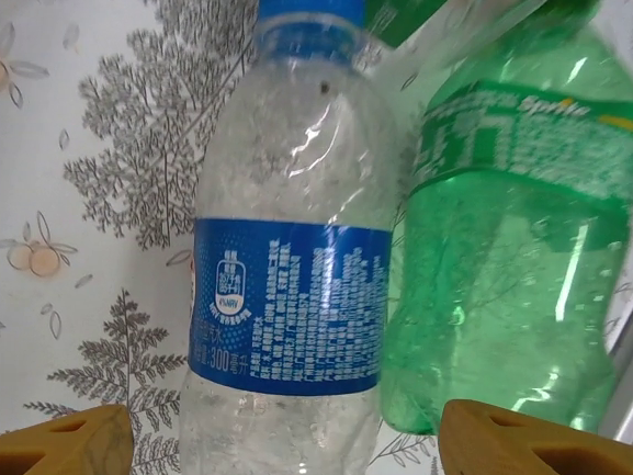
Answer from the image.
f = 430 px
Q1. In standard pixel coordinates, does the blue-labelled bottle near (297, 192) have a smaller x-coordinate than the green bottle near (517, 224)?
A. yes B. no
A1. A

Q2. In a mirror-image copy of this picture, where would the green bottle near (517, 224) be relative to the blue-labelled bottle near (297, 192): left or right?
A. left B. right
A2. A

